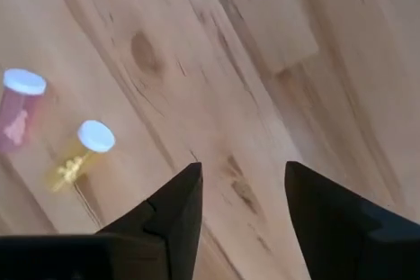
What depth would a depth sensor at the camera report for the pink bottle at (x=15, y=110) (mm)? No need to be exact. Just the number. 228
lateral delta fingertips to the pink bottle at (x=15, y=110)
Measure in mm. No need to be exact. left by 173
